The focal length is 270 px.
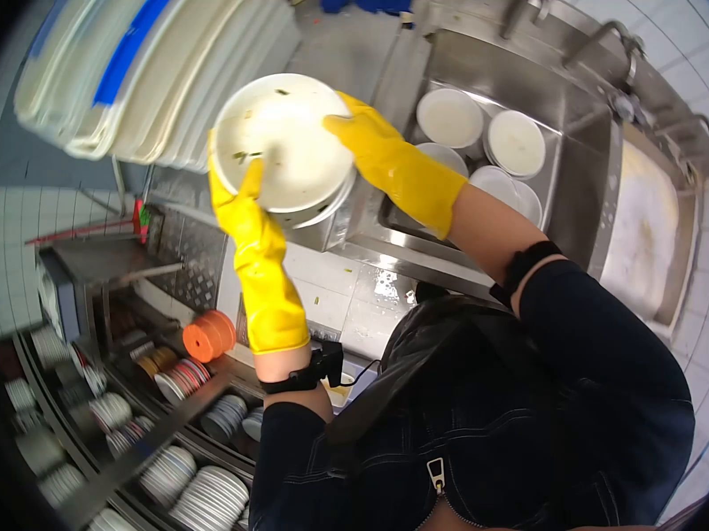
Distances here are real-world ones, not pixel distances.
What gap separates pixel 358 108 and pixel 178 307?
1955 millimetres

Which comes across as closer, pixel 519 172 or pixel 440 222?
pixel 440 222

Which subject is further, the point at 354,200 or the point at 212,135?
the point at 354,200

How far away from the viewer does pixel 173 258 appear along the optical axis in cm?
161.9

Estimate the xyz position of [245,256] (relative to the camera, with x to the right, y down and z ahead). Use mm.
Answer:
(-131, -10, 309)

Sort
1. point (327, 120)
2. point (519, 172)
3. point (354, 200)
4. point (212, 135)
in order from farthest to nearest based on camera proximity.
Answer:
point (519, 172) > point (354, 200) > point (327, 120) > point (212, 135)

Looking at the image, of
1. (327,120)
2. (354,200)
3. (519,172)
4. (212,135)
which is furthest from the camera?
(519,172)

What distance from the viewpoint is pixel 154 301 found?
1686mm

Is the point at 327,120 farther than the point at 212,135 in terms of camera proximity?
Yes

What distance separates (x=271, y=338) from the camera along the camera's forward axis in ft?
1.044

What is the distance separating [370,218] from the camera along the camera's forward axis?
0.523m

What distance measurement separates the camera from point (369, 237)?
527mm

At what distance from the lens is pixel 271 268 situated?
1.029 feet

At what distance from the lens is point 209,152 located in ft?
0.923

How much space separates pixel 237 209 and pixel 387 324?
1241 mm

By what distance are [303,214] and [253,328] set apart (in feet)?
0.661

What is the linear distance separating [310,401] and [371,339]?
1.128 metres

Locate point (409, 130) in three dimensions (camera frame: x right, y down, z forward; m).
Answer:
(0.160, -0.403, 0.730)

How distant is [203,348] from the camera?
4.578 ft

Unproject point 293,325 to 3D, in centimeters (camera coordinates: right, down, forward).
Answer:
(-7.8, 7.6, 33.3)

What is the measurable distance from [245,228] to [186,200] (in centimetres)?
41.1

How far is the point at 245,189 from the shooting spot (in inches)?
11.21

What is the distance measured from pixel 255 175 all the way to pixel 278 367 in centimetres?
24.0
